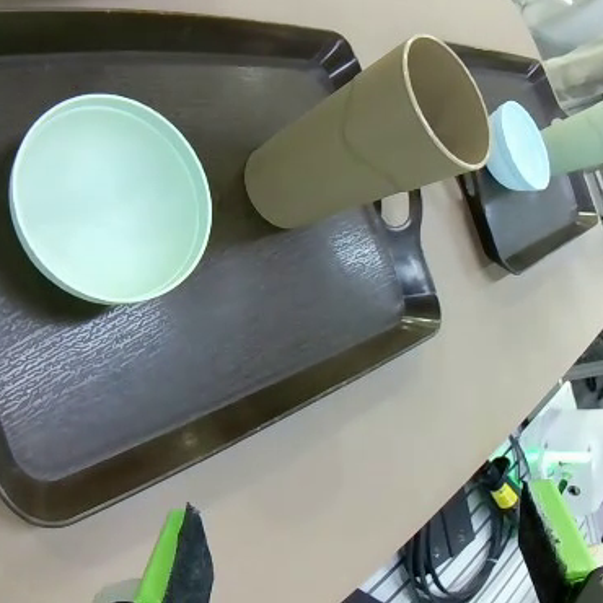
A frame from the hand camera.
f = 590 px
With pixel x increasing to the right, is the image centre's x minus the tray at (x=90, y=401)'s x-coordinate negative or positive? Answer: positive
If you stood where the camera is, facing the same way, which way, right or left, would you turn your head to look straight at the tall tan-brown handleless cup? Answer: right
